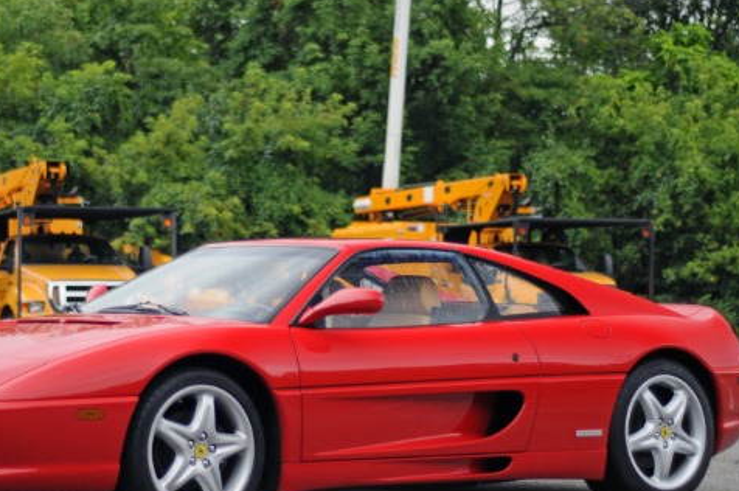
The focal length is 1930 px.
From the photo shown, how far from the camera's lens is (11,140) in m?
40.4

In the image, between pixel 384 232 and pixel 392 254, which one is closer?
pixel 392 254

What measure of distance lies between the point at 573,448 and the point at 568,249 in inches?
717

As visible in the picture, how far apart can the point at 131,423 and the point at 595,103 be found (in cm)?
3568

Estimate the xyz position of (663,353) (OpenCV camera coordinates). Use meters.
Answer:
(1.43, 0.52, 9.43)

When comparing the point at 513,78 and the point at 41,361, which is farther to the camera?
the point at 513,78

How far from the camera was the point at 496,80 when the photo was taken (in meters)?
44.1

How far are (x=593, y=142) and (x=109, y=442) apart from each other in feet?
114

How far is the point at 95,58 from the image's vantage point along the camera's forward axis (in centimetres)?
4476

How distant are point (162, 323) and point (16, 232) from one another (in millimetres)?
19680

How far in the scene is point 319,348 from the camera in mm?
8198

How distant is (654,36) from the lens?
4625 cm

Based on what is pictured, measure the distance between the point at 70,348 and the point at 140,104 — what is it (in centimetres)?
3517

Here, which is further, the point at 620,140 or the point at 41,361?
the point at 620,140

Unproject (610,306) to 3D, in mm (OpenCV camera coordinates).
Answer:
(1173, 298, 9429)

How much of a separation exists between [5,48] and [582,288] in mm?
35894

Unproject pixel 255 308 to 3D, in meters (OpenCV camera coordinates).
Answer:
(-0.49, 0.27, 8.33)

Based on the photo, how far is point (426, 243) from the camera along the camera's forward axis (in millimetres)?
9247

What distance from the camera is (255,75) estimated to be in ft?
125

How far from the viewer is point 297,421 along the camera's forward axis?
803 centimetres

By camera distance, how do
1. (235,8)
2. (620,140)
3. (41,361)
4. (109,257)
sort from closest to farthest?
(41,361)
(109,257)
(620,140)
(235,8)

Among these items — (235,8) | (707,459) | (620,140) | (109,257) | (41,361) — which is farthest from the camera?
(235,8)

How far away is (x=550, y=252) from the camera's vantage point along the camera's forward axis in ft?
89.4
